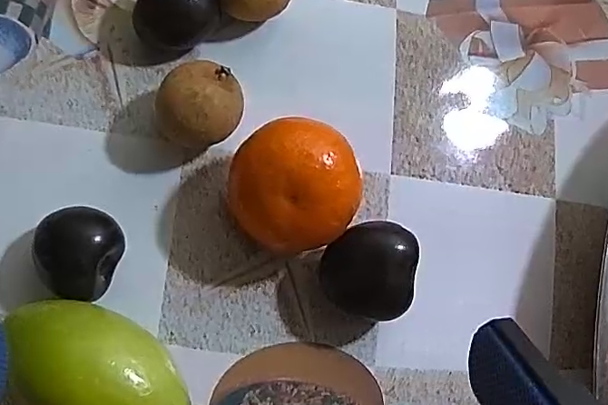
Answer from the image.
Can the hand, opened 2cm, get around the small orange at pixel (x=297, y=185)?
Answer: no
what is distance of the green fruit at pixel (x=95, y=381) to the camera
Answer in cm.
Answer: 12.1
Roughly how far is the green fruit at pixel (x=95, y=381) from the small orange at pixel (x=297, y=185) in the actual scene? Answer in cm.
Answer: 7.0
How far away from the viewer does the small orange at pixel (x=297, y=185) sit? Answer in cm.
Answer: 14.2
